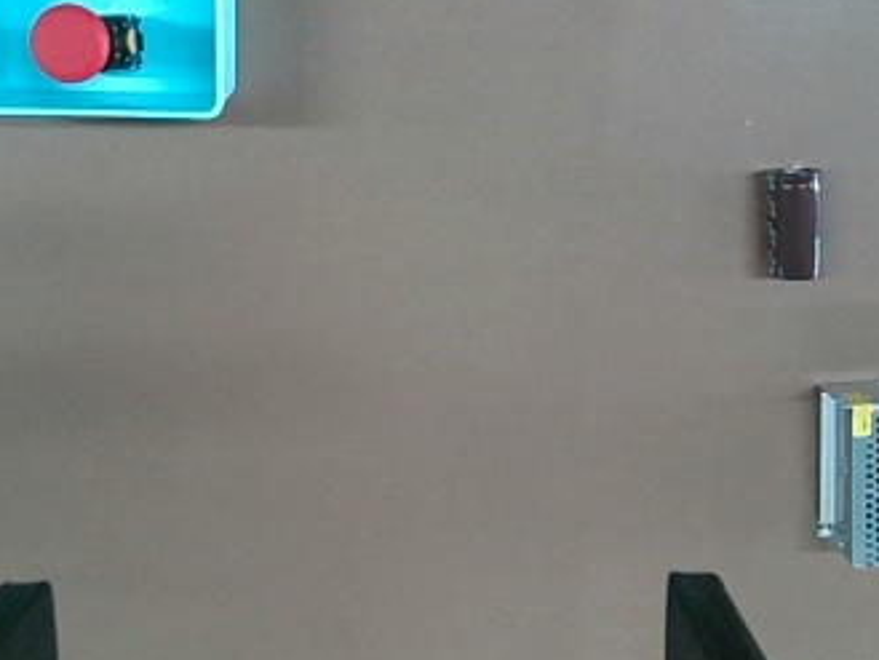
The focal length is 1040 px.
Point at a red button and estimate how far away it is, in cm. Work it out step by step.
Pixel: (70, 38)
Edge pixels: (30, 42), (110, 42)
Apparent size = 110 - 30 = 80 px
Real size: about 3.9 cm
Distance from the camera = focal length * real size / apparent size = 1040 * 3.9 / 80 = 50.7 cm
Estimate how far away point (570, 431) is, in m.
0.616
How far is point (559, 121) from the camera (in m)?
0.589
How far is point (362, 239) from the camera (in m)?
0.599
